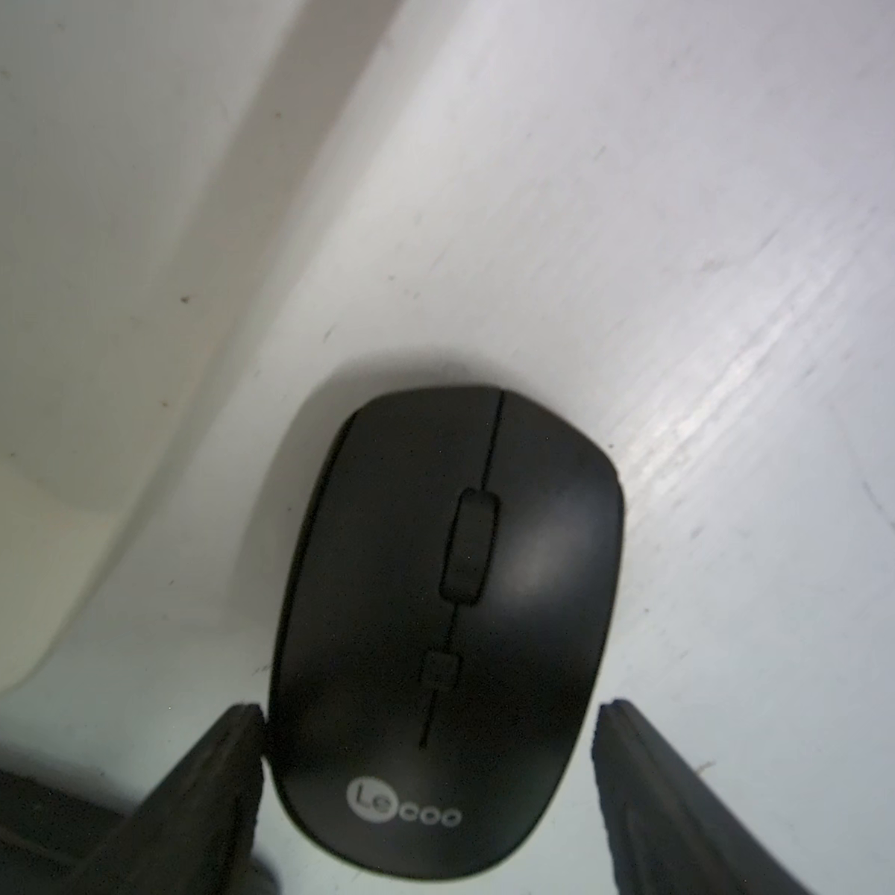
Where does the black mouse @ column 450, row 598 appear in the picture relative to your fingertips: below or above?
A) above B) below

A

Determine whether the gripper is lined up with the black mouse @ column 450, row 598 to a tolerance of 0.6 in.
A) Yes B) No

B

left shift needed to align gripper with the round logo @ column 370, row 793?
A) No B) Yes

B

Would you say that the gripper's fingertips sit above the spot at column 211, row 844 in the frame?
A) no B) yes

B

